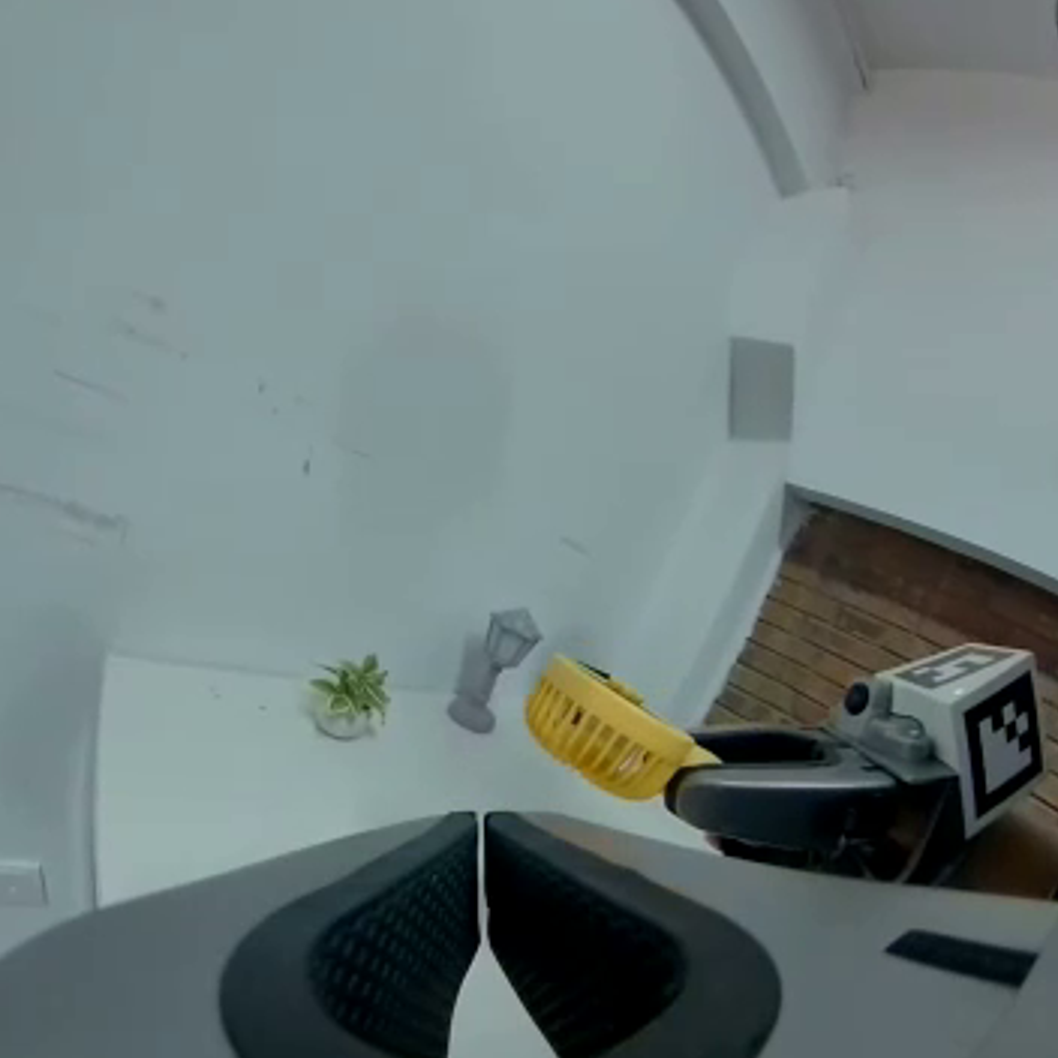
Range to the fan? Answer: about 18.3 cm
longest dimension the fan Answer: about 7.4 cm
